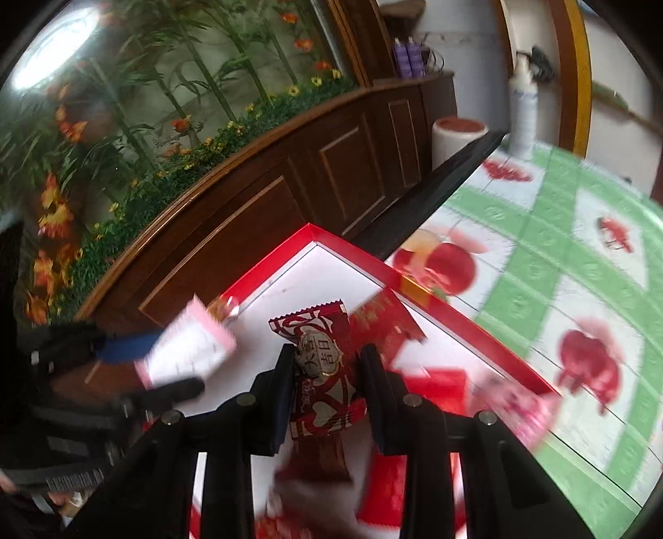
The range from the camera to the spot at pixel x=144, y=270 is 0.647 m.
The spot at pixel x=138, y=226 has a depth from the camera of 0.614 m.
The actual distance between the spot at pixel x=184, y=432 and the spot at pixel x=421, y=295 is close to 0.166 m.
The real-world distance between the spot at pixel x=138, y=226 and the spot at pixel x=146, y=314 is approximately 0.295 m.
